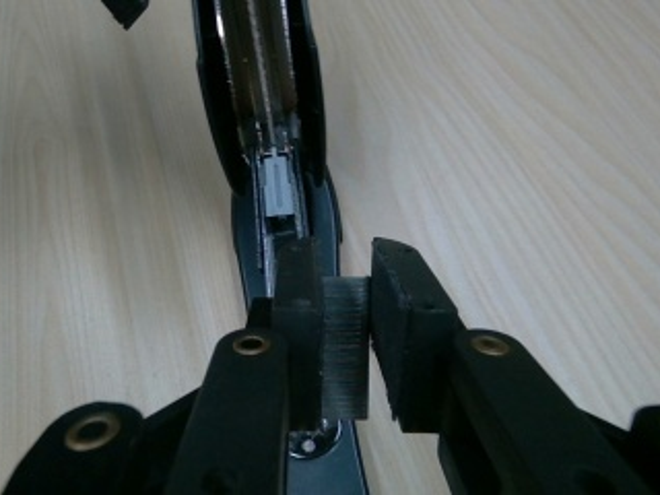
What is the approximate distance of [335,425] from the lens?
0.18 meters

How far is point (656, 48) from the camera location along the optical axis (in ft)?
0.89

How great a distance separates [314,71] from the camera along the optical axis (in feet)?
0.58

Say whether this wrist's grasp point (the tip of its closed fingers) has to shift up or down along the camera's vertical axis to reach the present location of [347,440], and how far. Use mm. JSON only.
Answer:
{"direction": "down", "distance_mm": 67}

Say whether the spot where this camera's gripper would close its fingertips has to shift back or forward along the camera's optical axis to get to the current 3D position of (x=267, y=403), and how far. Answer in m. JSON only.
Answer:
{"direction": "back", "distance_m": 0.053}

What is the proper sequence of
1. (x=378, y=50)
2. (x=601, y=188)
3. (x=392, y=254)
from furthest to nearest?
1. (x=378, y=50)
2. (x=601, y=188)
3. (x=392, y=254)

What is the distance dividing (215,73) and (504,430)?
166mm

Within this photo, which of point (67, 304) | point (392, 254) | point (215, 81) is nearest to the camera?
point (392, 254)

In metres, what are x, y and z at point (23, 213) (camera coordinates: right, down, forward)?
(-0.168, -0.019, 0.234)

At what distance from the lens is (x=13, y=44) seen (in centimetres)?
28.5

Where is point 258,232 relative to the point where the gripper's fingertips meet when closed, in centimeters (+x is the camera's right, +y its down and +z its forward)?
(-3.3, -1.5, 7.4)

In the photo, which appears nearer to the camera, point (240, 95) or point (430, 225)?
point (240, 95)

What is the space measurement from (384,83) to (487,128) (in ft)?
0.21

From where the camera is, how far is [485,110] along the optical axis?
256 mm

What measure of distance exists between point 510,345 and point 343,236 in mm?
157

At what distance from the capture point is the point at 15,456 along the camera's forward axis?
0.19 m

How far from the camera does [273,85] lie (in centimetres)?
17.8

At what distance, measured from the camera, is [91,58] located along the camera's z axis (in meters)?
0.28

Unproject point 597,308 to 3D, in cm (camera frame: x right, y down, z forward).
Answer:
(12.2, 2.8, 21.1)

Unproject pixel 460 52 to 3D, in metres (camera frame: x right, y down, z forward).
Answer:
(0.078, -0.117, 0.273)

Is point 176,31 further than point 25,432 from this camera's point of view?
Yes

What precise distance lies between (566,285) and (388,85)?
0.474 feet

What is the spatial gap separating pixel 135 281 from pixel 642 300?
0.790 ft

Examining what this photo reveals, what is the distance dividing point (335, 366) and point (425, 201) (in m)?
0.15

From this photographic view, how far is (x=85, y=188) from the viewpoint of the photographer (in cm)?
24.0

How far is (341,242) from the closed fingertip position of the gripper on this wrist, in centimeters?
11.0

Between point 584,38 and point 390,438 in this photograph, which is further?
point 584,38
